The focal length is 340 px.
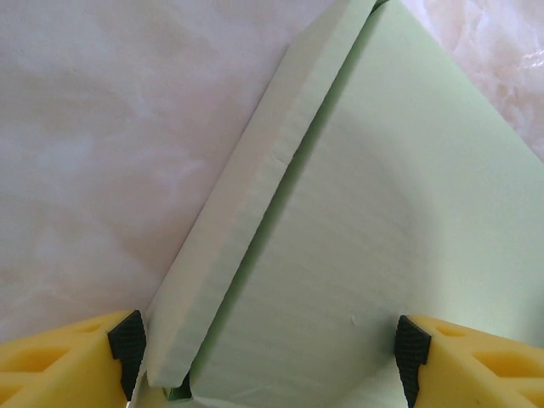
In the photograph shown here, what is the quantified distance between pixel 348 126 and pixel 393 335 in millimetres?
62

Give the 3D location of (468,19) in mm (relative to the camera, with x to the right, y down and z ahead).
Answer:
(92, -85, 150)

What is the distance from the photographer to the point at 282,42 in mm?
112

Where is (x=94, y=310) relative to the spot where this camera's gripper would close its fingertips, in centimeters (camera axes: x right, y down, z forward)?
(-4.9, -0.5, 0.0)

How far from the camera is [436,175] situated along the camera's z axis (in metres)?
0.10

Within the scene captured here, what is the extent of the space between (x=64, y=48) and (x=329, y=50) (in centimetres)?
6.8

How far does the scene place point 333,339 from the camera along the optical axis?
89 millimetres

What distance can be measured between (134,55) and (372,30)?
2.51 inches

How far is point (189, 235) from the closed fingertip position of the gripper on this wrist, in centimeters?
3.6

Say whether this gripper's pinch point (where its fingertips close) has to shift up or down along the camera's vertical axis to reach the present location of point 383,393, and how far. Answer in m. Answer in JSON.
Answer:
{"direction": "down", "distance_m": 0.022}

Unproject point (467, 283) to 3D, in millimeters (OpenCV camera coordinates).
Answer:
(65, 25, 107)

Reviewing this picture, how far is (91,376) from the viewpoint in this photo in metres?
0.07

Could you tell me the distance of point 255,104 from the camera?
0.11 metres

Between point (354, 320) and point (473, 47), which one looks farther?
point (473, 47)

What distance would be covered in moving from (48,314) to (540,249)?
0.529 ft

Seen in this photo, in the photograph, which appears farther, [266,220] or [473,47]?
[473,47]

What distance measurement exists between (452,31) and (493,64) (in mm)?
32

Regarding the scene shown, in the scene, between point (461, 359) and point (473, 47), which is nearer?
point (461, 359)

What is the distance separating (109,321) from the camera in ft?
0.27

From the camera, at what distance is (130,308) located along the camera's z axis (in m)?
0.10

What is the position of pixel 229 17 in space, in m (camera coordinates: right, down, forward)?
(-0.012, -0.059, 0.104)

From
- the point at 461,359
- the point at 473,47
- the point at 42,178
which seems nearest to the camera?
the point at 461,359

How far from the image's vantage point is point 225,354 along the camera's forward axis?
0.254 ft

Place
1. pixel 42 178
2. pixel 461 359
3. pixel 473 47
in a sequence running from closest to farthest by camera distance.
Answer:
pixel 461 359
pixel 42 178
pixel 473 47

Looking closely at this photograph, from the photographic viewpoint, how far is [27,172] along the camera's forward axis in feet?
0.28

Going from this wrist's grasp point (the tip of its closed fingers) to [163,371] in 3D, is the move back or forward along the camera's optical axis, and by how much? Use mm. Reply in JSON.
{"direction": "back", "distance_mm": 20}

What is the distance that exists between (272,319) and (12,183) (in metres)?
0.07
